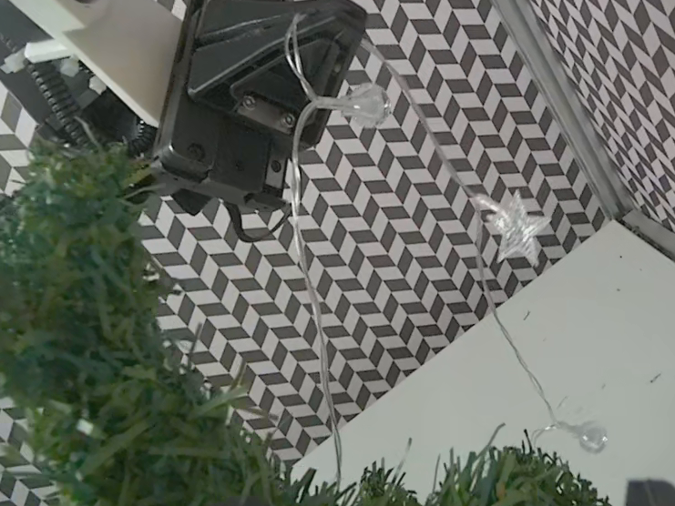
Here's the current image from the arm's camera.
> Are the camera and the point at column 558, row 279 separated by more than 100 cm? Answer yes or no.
no
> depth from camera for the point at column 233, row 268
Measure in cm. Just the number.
78.2
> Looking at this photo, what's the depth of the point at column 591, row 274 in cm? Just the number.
69.4
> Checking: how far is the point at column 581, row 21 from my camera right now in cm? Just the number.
53.6
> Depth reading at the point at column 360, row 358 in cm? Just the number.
84.5
